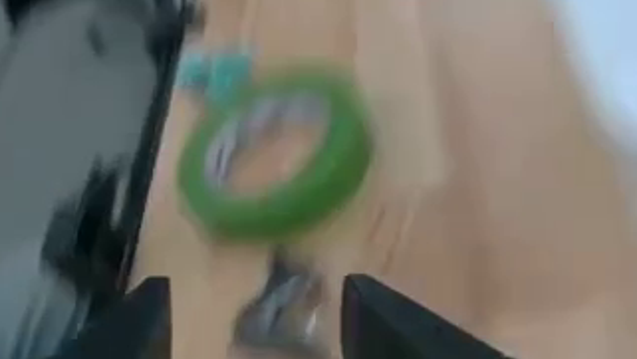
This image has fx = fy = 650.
Q1. Checking: how far is the point at (403, 42) from my camera right now? [inches]
A1. approx. 17.0 inches

Q2. Find the distance between the point at (294, 76) and the camera. [inches]
A2. approx. 16.3 inches

Q3. Of the point at (415, 270) and the point at (378, 94), which is a longer way from the camera?
A3. the point at (378, 94)

Q4. I'd like to know the distance between the point at (217, 268) and the point at (378, 94). [inches]
A4. approx. 5.7 inches

Q5. Depth estimate for the point at (288, 304), please. [inches]
A5. approx. 12.5 inches

Q6. For this image, is the point at (628, 191) less than 7 inches away from the camera? Write 1 for yes and 0 for no.
A6. 0

Q7. Measure how far the point at (628, 191) and the point at (288, 304) are from each other. [inches]
A7. approx. 6.2 inches

Q8. If you measured straight from the point at (415, 270) to the point at (403, 42) with a ruler, what would you get? [inches]
A8. approx. 6.8 inches

